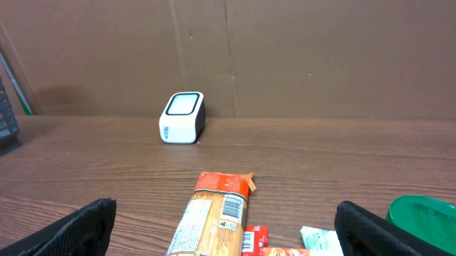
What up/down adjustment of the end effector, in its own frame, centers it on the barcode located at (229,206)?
It's 15.4 centimeters down in the gripper's frame.

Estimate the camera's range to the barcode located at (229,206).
It's about 30.9 centimeters away.

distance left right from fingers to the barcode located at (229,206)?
0.4 centimeters to the right or so.

